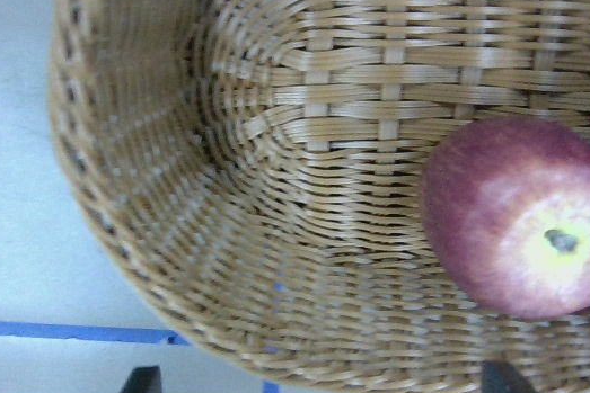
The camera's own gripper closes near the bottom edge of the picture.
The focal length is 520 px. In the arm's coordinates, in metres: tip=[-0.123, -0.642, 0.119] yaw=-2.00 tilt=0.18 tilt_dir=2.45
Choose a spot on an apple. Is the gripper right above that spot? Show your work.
Apple: pixel (529, 215)
Where the gripper would land: (313, 242)
Offset right in the image ≈ 0.074 m
Offset up in the image ≈ 0.037 m
Image right, in the arm's axes = (cos(yaw), sin(yaw)) = (cos(-2.00), sin(-2.00)) = (-0.416, -0.909)
Image up, in the arm's axes = (-sin(yaw), cos(yaw)) = (0.909, -0.416)
Move = offset right × image right + offset up × image up = 0.074 × (-0.416, -0.909) + 0.037 × (0.909, -0.416) = (0.003, -0.083) m
New position = tip + move = (-0.123, -0.642) + (0.003, -0.083) = (-0.120, -0.725) m
Distance to move = √(0.003² + (-0.083)²) = 0.083 m
Lined up (within 0.02 m)? 0.083 ≥ 0.02, so no
